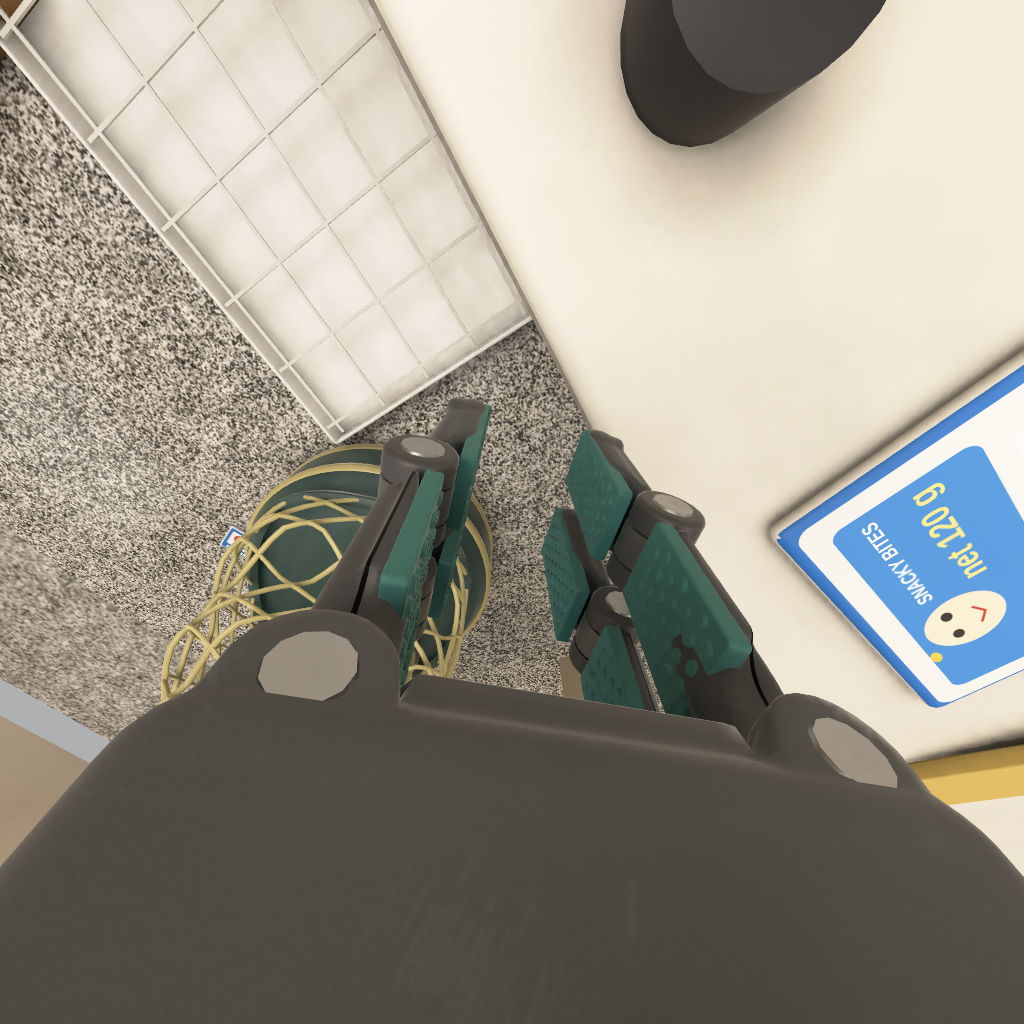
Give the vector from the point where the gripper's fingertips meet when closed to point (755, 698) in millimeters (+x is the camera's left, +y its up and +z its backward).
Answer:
(-31, -26, 73)

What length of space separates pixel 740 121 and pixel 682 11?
0.043 metres

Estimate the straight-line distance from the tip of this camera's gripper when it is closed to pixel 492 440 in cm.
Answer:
85.2

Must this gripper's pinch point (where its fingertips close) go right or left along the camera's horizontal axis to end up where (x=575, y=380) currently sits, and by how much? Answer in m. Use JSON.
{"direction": "right", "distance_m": 0.029}

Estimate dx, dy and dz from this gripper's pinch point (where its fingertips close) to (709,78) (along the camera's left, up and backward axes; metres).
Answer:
(-0.051, 0.116, 0.018)

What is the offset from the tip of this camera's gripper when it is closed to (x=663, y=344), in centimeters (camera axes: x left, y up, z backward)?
(-6.7, 7.6, -6.0)

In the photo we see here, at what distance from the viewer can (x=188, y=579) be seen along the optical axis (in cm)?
116.4

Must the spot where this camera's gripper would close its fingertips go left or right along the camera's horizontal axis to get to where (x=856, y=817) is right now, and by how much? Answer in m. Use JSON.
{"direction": "right", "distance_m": 0.028}

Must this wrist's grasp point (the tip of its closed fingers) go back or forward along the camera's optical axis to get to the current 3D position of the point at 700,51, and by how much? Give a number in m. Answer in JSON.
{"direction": "back", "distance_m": 0.022}

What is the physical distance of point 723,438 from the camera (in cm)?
21.1

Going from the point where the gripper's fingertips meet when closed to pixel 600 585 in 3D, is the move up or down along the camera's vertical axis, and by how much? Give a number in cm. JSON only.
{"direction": "down", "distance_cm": 2.1}

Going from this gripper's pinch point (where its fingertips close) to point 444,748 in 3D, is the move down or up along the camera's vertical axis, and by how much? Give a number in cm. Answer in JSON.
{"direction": "down", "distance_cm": 1.9}

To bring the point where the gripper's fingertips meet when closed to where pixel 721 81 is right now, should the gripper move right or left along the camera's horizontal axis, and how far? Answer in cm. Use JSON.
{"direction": "right", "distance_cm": 5.4}

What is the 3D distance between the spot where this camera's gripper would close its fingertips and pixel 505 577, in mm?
1046

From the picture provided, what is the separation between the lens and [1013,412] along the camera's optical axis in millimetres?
190

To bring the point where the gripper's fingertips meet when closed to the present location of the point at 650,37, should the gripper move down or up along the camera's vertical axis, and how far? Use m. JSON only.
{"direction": "up", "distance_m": 0.136}

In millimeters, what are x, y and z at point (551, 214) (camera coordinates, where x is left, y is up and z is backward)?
(-16, 120, -166)

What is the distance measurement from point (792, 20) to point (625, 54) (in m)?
0.057

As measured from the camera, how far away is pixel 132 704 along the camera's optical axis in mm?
1431

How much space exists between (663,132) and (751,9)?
4.9 cm
